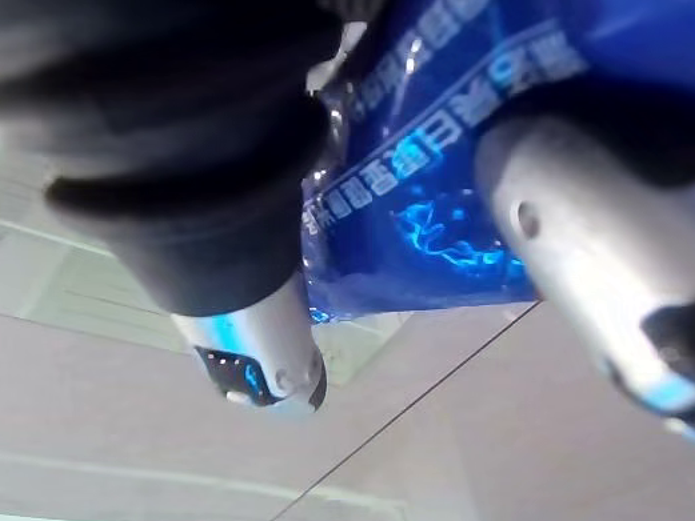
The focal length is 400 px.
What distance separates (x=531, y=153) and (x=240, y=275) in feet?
0.191

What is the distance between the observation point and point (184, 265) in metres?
0.074

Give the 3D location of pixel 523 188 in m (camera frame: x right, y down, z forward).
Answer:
(0.032, -0.013, 0.073)

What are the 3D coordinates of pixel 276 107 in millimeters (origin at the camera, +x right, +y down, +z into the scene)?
(-12, -26, 66)

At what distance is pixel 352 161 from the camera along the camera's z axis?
0.102m

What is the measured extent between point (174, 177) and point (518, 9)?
0.218 feet

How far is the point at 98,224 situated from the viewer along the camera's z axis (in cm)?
6.6

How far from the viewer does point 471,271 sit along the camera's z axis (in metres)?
0.104

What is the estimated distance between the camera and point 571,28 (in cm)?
7.0

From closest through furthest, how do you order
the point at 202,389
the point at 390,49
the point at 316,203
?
the point at 390,49 < the point at 316,203 < the point at 202,389

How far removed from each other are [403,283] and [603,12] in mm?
73

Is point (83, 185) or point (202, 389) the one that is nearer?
point (83, 185)

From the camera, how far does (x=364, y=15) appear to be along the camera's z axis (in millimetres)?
82

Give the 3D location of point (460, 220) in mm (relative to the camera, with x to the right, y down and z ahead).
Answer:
(28, -10, 98)

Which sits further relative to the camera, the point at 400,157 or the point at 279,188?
the point at 400,157

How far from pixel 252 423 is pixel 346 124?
0.547 meters

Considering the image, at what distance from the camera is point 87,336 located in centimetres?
43.6

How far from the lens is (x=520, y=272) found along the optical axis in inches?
3.93

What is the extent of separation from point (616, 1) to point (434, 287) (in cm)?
7.0

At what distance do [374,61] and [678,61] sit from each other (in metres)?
0.054

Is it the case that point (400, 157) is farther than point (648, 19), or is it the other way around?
point (400, 157)

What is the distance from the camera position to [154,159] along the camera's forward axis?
62 mm

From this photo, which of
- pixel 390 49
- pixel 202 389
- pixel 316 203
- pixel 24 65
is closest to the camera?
pixel 24 65
